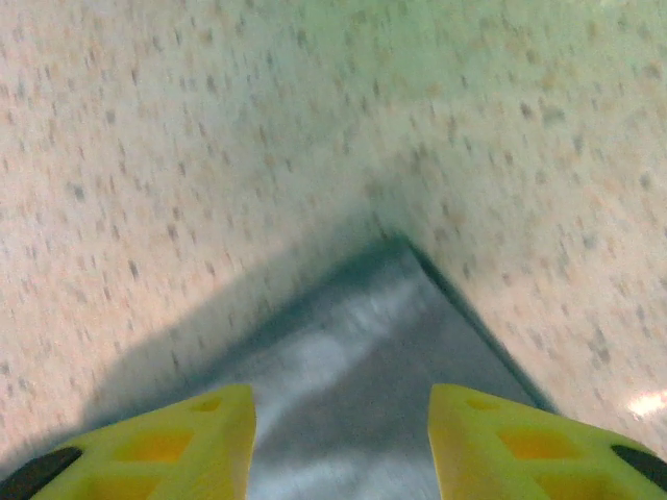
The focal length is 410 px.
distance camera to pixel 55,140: 5.3 inches
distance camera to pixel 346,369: 5.1 inches
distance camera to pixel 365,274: 4.9 inches
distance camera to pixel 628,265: 4.4 inches
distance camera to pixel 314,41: 4.6 inches
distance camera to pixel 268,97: 4.7 inches
